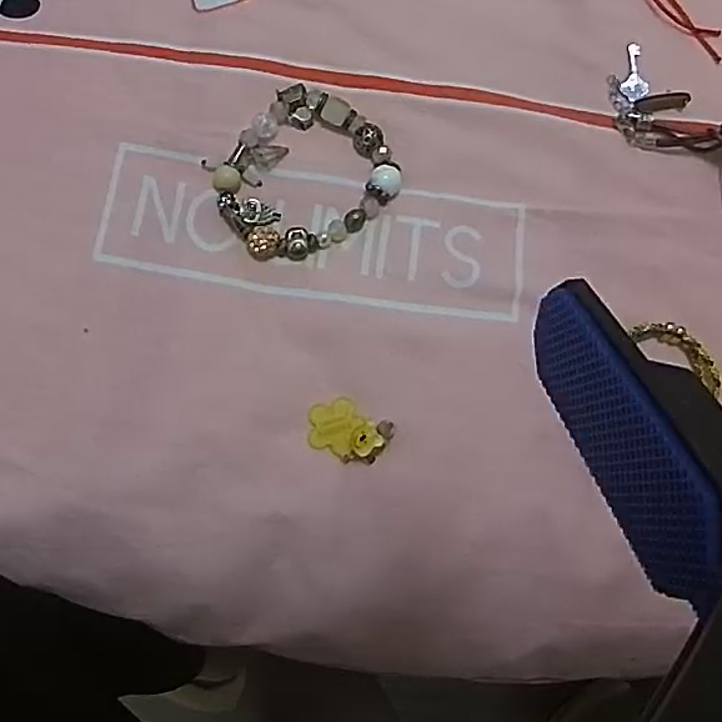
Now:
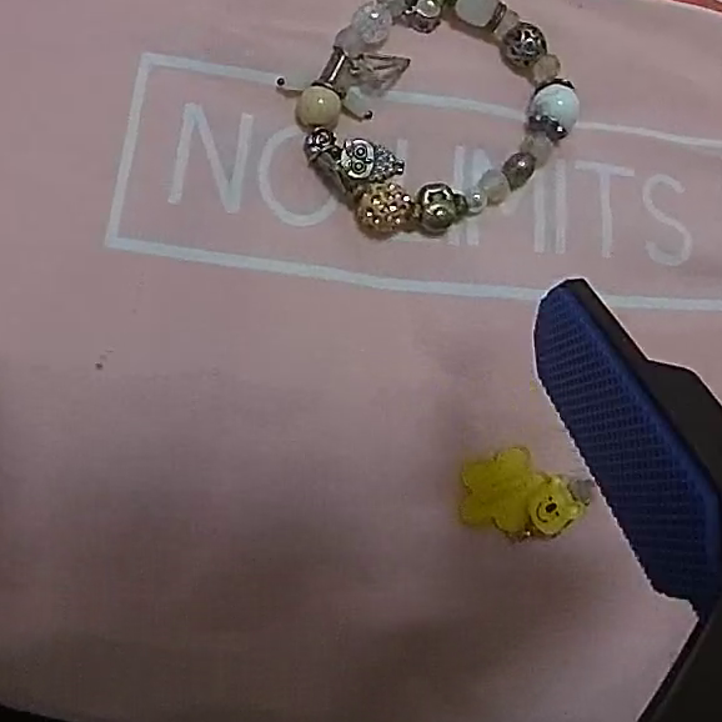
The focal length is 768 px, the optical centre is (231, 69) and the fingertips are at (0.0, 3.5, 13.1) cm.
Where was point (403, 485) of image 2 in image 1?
[270, 418]
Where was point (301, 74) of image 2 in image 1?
[216, 157]
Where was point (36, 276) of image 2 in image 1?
[48, 276]
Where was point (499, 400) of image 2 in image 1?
[333, 367]
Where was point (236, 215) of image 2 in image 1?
[172, 244]
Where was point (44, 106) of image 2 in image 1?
[58, 174]
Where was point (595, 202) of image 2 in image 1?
[407, 244]
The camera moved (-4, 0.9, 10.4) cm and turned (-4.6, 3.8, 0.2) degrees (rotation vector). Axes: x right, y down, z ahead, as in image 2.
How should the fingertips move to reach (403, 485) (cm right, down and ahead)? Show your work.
Same point in image 1: (270, 418)
Lens distortion: too large to triangulate
Depth by eye: about 14.3 cm
Right of the camera: about 3.7 cm
Down from the camera: about 8.8 cm
Offset = (right, down, depth) - fingertips = (3.7, 8.8, 14.3) - (0.0, 3.5, 13.1) = (3.7, 5.3, 1.2) cm
Would the fingertips close on that exact spot? no
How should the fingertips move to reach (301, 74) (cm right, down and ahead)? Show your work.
Same point in image 1: (216, 157)
Lens distortion: small
Without the rotation = (216, 157) rotated by (4.6, -3.8, -0.2) degrees = (165, 95)
Parallax in x = 165 - 301 = -136 px
Pixels from centre = 165 - 231 = -66 px
Depth = (focal length * move right - pixels from centre * move ahead) / parallax = (768 * (-4) - (-66) * 10.4) / (-136) = (-3072 - (-686.4)) / (-136) = -2385.6 / (-136) = 17.5 cm
Right of the camera = (x - centre x) * depth / focal length = (301 - 231) * 17.5 / 768 = 1.6 cm
Down from the camera = (y - centre y) * depth / focal length = (74 - 69) * 17.5 / 768 = 0.1 cm
Offset = (right, down, depth) - fingertips = (1.6, 0.1, 17.5) - (0.0, 3.5, 13.1) = (1.6, -3.4, 4.4) cm
Would the fingertips close on that exact spot? no
